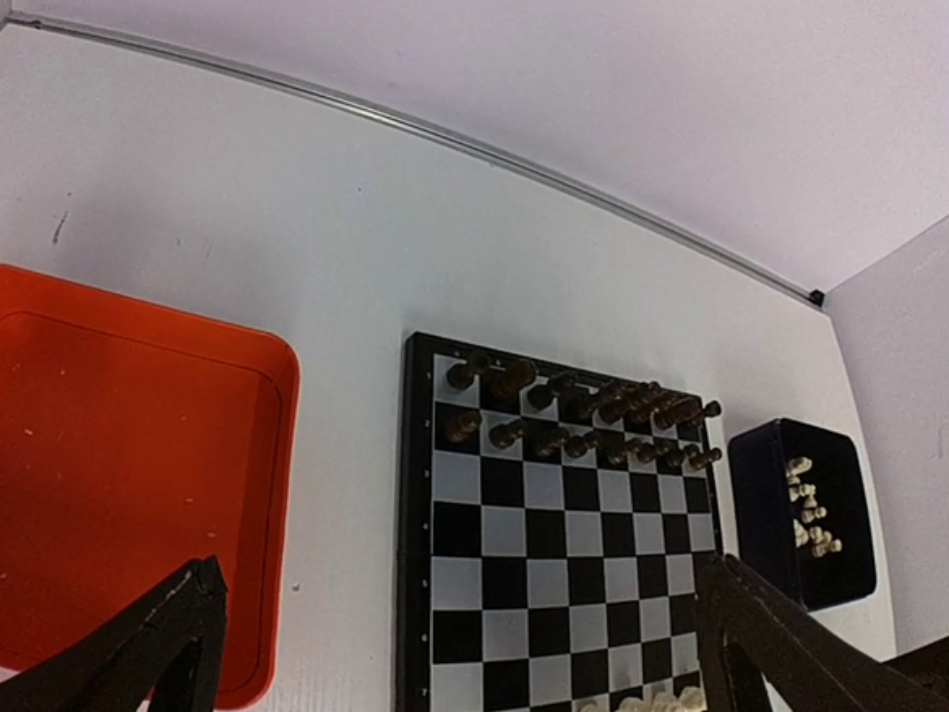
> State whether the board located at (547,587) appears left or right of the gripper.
The lateral correction needed for the board located at (547,587) is to the right.
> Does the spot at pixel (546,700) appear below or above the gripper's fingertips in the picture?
The spot at pixel (546,700) appears below the gripper's fingertips in the picture.
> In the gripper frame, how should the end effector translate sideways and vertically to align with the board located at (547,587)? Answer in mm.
To line the gripper up with the board located at (547,587) in its own frame, it should move 53 mm right and 202 mm down.
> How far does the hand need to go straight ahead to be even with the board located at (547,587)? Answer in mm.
Along the tool axis, the board located at (547,587) sits beyond the tool tip by 149 mm.
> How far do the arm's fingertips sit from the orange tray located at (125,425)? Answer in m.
The distance from the fingertips to the orange tray located at (125,425) is 0.244 m.
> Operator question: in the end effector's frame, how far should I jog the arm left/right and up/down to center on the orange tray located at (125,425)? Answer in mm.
To center the orange tray located at (125,425) on the tool axis, the gripper moves 182 mm left and 77 mm down.
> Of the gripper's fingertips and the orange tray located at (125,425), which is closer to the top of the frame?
The orange tray located at (125,425) is nearer the top of the frame than the gripper's fingertips.
